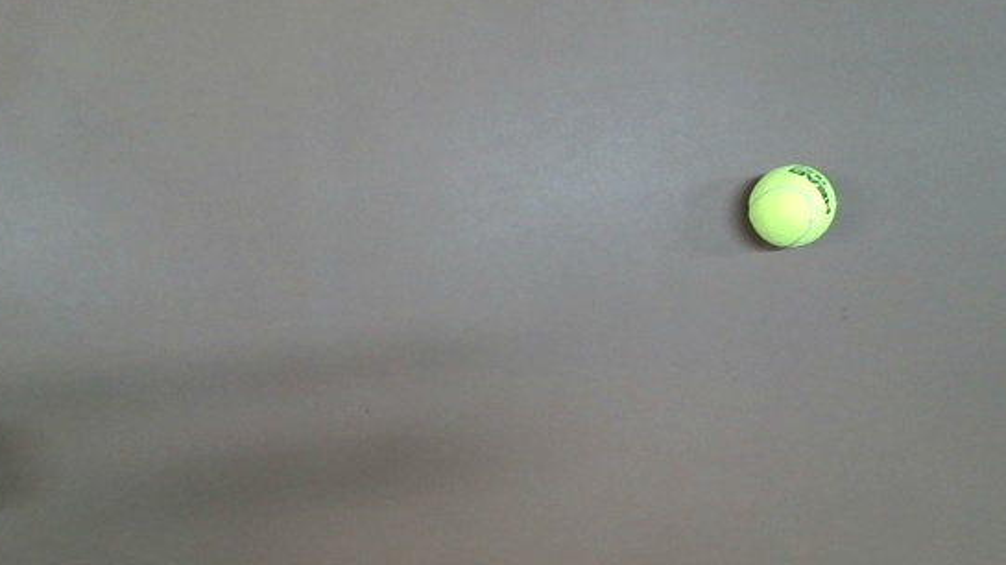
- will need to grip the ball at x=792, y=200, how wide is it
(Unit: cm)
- 6.5cm
